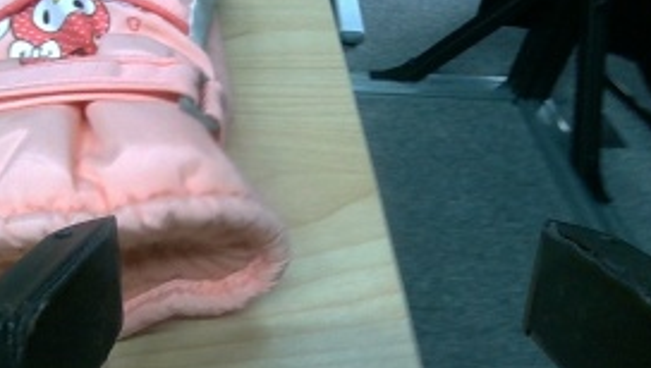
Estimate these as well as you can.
Tell me the distance between the spot at pixel (61, 68) and the spot at pixel (530, 204). In cm, please. Round it.
Roughly 105 cm

Estimate the real-world distance between the spot at pixel (13, 32) and the spot at pixel (621, 340). In cm, please. Round it.
Roughly 18 cm

Give me the range from the camera to the spot at pixel (61, 68). In cm, please. Round it.
Roughly 13 cm

From where this photo was taken, how far away is the spot at pixel (621, 340)? In cm, please. Round it.
Roughly 8 cm

Does the spot at pixel (530, 204) or the spot at pixel (13, 32) sit farther from the camera?
The spot at pixel (530, 204)

Distance of the spot at pixel (190, 264) from the lens? In cm, please. Round it.
Roughly 13 cm

Camera-wise, the spot at pixel (211, 319) or the spot at pixel (41, 350), which is closer?
The spot at pixel (41, 350)

